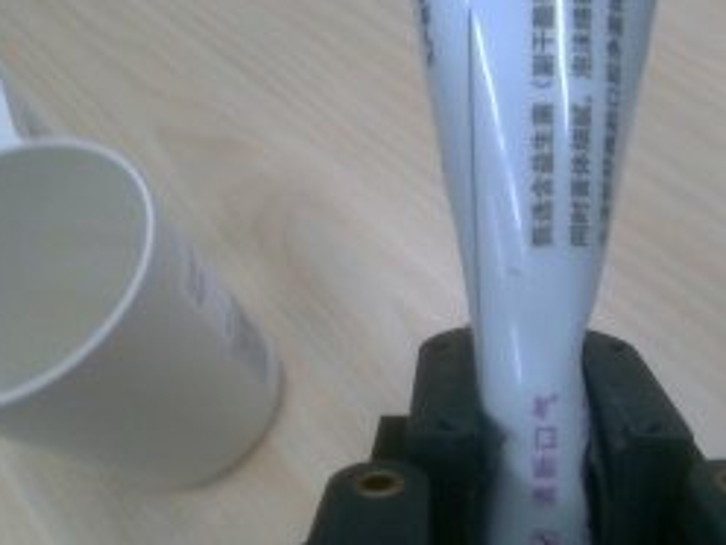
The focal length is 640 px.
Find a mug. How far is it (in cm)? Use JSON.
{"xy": [51, 326], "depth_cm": 20.4}
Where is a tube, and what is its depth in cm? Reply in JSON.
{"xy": [534, 51], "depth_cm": 7.4}
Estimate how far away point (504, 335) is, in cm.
8.2
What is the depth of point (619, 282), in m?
0.243
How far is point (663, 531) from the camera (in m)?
0.075
